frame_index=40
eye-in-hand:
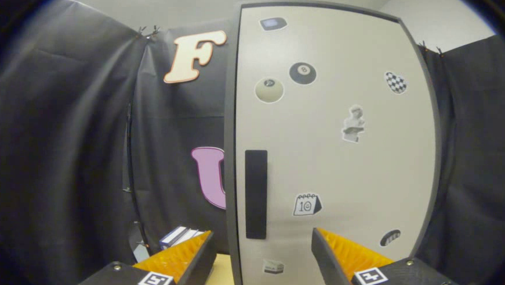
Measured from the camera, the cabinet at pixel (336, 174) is 252mm away.
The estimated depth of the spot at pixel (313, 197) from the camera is 255mm.
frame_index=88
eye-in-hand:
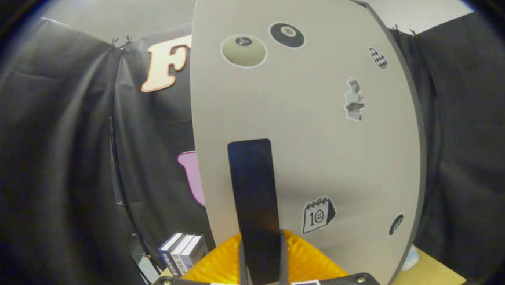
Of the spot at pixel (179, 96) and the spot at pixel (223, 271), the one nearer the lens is the spot at pixel (223, 271).
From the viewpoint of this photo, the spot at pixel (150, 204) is 703mm away.
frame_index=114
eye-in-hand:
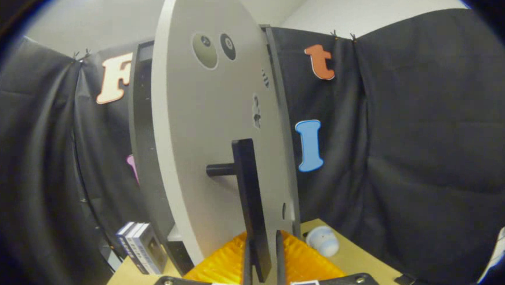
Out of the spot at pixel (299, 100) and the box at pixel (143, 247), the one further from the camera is the spot at pixel (299, 100).
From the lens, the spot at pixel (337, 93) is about 1057mm away.
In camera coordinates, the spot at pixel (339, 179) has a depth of 1068mm.
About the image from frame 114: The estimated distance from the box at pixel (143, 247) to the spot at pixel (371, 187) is 1361mm.
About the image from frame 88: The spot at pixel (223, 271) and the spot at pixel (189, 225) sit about 739mm from each other.
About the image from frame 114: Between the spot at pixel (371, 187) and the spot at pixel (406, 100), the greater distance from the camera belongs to the spot at pixel (371, 187).
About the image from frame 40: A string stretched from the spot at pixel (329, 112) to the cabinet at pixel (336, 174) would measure 103mm.
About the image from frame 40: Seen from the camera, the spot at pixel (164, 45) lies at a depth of 816mm.
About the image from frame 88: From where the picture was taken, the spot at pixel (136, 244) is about 667mm away.
